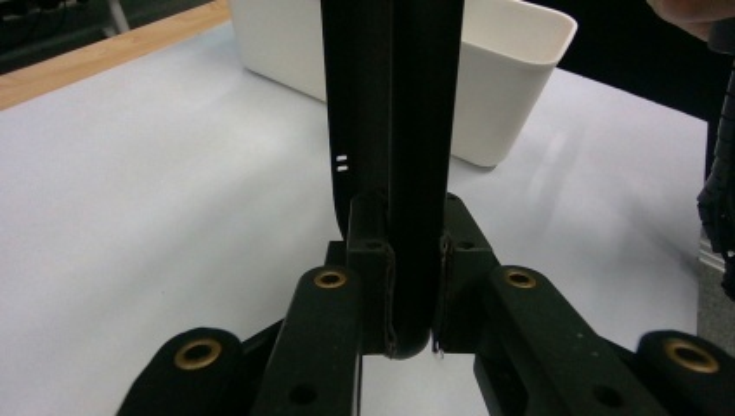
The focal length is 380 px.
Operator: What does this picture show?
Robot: A black robotic gripper holds a thin black object upright over a white surface, with a white plastic container behind it.
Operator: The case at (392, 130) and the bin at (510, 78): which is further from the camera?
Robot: The bin.
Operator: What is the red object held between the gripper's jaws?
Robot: The held object is black, not red.
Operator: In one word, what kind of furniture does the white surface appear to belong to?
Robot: Table
